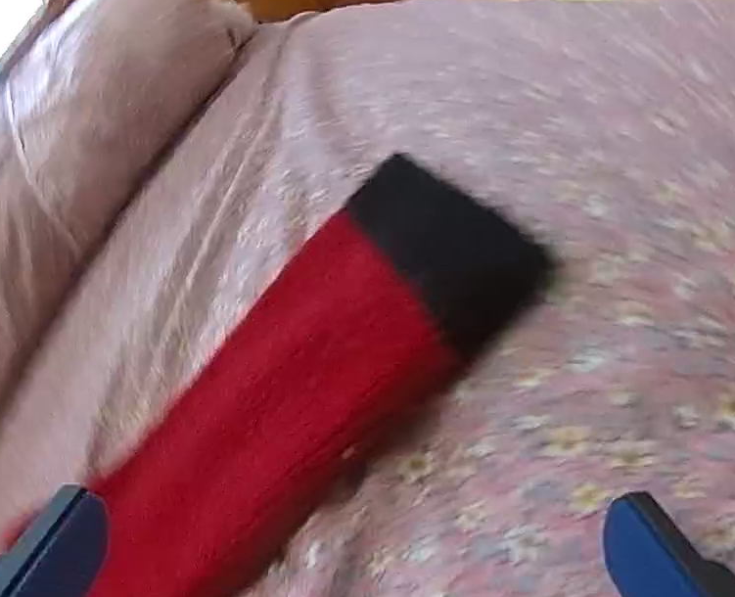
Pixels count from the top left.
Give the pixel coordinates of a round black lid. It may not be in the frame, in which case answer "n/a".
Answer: n/a
Measured from the camera, is the spot at pixel (x=110, y=56) farther than the spot at pixel (x=594, y=179)? True or false?
Answer: True.
What is the distance between the camera and the red sleeve @ (x=279, y=417)? Roughly is fine. It may not be in the frame, in which case answer "n/a".
Answer: Roughly 21 centimeters.
I want to know how far the spot at pixel (x=109, y=402) is from the camera. Roughly is fine.
Answer: Roughly 35 centimeters.
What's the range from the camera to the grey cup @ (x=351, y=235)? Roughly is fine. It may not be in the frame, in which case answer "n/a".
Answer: n/a
